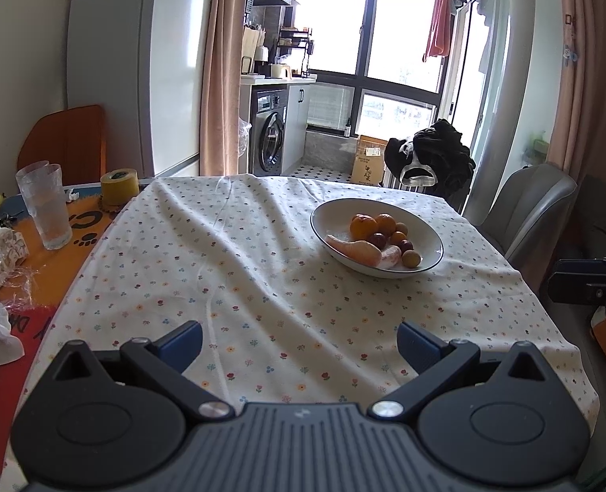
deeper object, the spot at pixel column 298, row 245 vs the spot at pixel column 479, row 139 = the spot at pixel column 479, row 139
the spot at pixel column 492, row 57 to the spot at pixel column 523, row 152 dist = 0.614 meters
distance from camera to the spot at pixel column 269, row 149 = 2.017 meters
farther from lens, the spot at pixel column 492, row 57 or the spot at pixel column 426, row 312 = the spot at pixel column 492, row 57
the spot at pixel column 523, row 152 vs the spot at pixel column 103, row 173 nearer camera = the spot at pixel column 103, row 173
